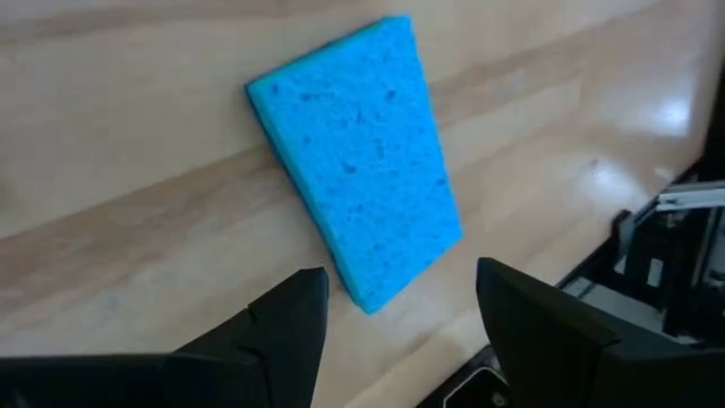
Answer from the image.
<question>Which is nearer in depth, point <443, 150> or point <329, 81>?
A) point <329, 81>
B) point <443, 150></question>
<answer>A</answer>
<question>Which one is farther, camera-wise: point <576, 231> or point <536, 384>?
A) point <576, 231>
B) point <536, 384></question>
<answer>A</answer>
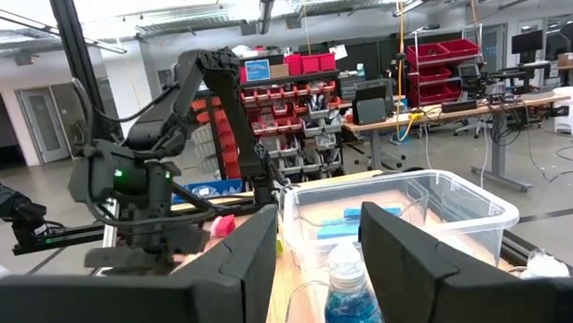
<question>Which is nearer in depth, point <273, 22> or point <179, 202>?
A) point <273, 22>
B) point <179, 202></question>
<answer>B</answer>
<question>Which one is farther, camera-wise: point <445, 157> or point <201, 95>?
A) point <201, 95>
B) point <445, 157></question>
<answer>B</answer>
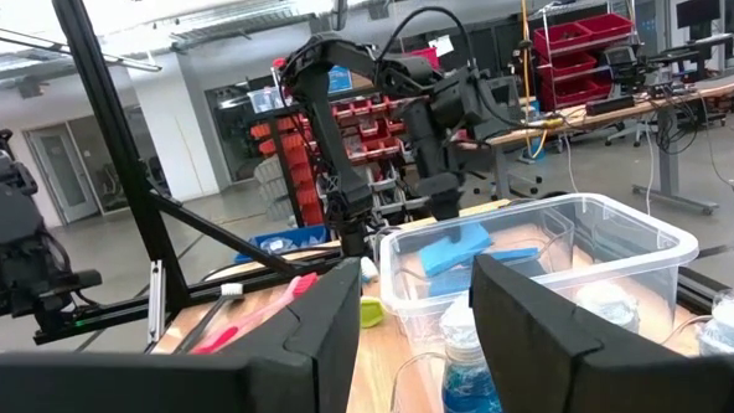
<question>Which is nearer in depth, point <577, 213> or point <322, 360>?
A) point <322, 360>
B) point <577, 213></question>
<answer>A</answer>
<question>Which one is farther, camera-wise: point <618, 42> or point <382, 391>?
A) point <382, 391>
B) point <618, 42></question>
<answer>B</answer>
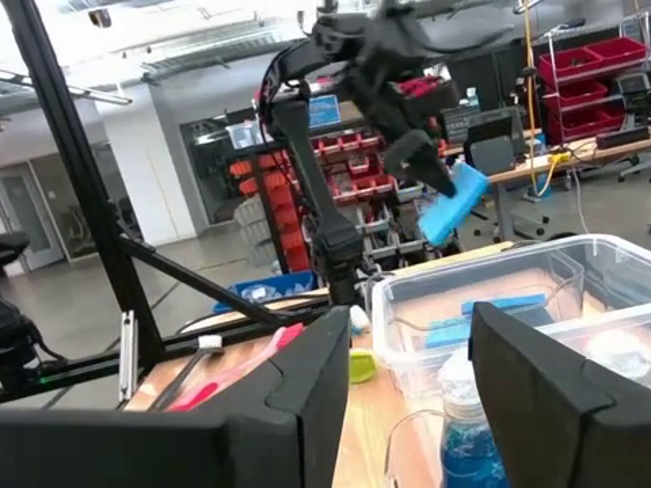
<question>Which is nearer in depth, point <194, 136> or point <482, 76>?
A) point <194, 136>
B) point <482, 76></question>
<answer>B</answer>
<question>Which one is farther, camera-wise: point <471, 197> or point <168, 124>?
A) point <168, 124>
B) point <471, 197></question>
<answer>A</answer>
